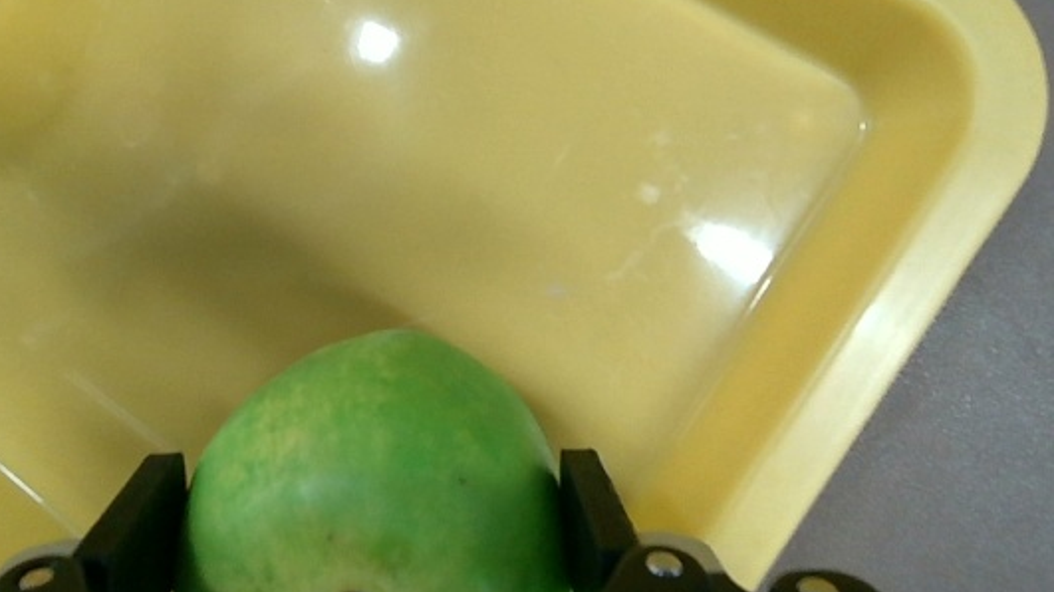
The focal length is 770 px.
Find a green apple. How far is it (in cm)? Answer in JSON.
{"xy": [372, 517], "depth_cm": 11.6}
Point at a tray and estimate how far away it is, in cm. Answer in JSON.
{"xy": [382, 24], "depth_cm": 20.8}
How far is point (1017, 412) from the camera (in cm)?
17.4
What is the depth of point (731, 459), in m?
0.160
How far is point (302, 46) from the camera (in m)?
0.212
